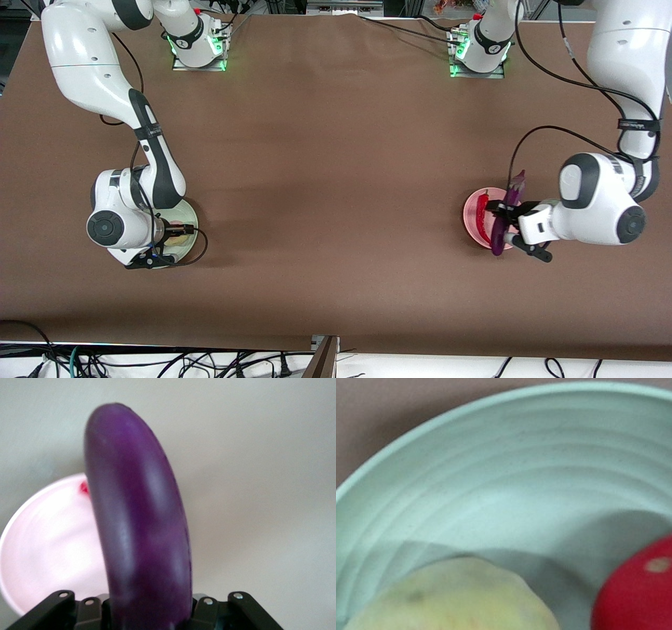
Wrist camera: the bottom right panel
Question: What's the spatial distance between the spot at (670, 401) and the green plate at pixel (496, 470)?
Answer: around 6.5 cm

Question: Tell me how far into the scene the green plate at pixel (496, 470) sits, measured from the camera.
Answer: around 15.8 cm

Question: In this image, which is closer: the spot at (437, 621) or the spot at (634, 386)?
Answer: the spot at (437, 621)

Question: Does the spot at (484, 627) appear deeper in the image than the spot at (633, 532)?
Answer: no

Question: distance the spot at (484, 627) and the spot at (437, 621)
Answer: around 1.4 cm

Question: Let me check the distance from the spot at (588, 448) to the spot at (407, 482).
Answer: around 6.8 cm

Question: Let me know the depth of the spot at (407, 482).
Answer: around 15.0 cm

